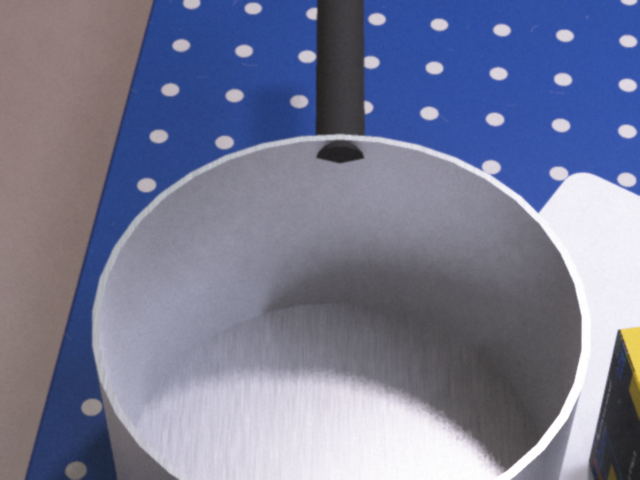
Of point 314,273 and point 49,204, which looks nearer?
point 314,273

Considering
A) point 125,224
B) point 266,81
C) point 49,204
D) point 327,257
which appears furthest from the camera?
point 49,204

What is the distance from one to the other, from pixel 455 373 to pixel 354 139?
0.129 m

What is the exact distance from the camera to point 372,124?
0.947m

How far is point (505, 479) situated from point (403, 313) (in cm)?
20.2

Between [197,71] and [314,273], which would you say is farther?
[197,71]

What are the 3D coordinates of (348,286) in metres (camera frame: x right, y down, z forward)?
(0.014, 0.022, 0.852)

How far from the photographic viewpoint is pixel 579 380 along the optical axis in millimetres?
696

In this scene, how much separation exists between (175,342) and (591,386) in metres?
0.196

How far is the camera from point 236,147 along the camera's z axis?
93.5cm

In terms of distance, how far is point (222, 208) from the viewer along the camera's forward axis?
790 millimetres

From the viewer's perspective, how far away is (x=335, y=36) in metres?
0.809

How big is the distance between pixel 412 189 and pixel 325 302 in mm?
93

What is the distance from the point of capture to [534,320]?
0.785 metres

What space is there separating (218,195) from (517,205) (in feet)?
0.430

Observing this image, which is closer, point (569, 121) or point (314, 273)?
point (314, 273)

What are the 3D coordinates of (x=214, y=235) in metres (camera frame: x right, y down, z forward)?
(-0.047, -0.002, 0.799)

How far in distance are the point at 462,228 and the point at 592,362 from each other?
104 millimetres

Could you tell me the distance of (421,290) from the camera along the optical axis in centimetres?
84.1

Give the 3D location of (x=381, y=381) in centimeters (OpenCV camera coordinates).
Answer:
(2.9, 6.6, 83.2)

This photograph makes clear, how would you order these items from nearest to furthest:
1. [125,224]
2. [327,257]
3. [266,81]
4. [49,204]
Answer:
[327,257] → [125,224] → [266,81] → [49,204]

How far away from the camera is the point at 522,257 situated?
77.3 cm

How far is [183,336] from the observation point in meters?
0.830
